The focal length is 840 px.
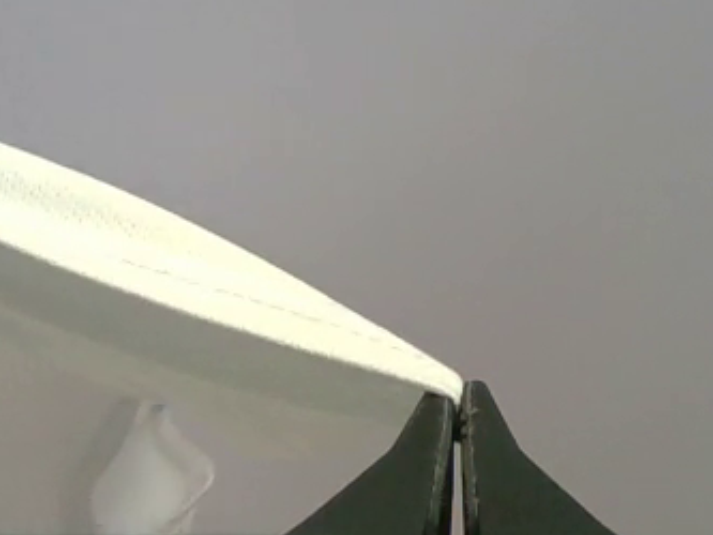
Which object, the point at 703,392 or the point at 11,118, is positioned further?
the point at 11,118

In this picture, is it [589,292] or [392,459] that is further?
[589,292]

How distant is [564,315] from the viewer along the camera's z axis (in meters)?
0.506

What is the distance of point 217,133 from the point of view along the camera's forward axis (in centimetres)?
52.1

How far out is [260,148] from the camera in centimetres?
51.8

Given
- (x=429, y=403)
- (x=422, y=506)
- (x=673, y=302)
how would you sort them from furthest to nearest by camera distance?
(x=673, y=302) > (x=429, y=403) > (x=422, y=506)

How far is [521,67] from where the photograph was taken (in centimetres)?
45.8

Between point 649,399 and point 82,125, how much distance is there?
1.282ft

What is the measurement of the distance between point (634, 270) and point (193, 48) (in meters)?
0.288

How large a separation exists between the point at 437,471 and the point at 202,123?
446 mm

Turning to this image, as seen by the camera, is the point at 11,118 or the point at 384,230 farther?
the point at 11,118

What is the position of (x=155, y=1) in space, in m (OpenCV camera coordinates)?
(-0.113, -0.151, 0.500)

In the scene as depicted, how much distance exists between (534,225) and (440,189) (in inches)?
2.35

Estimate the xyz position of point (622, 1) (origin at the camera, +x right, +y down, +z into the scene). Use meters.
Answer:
(0.139, -0.140, 0.431)

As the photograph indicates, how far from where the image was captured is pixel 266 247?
541 mm

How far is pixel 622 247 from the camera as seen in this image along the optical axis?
48.1 cm

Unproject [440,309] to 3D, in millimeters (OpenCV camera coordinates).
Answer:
(53, 26, 527)

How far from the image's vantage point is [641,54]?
43.8cm

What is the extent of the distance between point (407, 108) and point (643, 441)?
25.9cm

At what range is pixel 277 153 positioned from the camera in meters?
0.516

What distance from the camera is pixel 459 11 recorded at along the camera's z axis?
1.494ft

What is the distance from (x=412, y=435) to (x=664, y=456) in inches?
18.19

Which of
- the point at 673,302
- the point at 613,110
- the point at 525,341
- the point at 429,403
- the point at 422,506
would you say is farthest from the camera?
the point at 525,341
